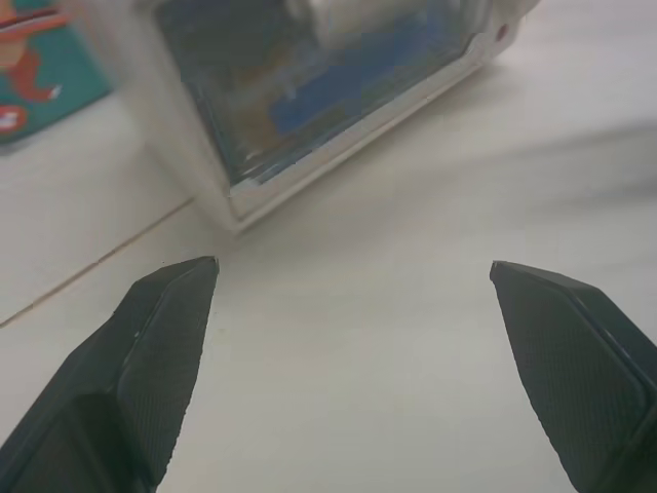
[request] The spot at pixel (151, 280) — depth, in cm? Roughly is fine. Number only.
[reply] 8
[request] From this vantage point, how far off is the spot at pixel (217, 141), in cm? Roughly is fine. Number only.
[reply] 25
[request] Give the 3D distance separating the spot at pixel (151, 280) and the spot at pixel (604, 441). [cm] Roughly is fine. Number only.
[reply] 8
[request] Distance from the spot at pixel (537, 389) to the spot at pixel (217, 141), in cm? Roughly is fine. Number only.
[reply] 23
